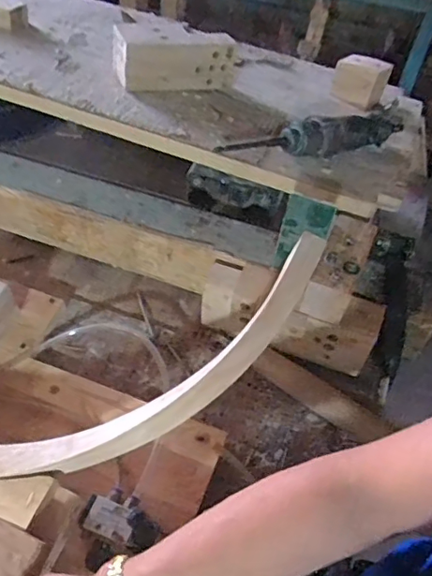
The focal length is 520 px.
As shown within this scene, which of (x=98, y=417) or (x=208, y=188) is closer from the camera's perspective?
(x=98, y=417)

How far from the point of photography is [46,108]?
73.8 cm

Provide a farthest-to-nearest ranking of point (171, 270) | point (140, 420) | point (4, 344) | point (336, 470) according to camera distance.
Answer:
1. point (171, 270)
2. point (4, 344)
3. point (140, 420)
4. point (336, 470)

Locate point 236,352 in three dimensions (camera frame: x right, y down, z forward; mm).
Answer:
(22, 69, 554)

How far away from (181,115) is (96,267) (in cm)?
25.7

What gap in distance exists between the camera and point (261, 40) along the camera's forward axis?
99.15 inches

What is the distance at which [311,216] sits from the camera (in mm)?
610

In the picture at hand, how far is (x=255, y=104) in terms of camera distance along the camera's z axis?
0.823 meters

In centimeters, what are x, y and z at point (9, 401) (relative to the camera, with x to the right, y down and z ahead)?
(-25.7, 14.1, 62.8)

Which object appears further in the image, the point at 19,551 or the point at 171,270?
the point at 171,270

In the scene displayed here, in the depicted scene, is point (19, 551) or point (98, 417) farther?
point (98, 417)

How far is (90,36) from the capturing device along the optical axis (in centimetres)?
90.7

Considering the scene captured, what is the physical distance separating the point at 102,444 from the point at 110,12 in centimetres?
80.6

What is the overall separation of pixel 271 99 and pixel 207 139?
0.184m

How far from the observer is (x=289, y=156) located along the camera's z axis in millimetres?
699

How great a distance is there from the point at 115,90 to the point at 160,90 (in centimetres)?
6.5

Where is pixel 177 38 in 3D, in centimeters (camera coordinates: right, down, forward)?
(-5.7, -35.5, 78.2)

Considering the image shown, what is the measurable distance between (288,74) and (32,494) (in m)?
0.757

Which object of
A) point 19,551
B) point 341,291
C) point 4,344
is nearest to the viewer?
point 19,551

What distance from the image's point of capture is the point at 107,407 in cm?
63.1

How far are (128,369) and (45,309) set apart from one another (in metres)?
0.147

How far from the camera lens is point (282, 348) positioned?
0.700m

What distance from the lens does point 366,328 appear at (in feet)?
2.072
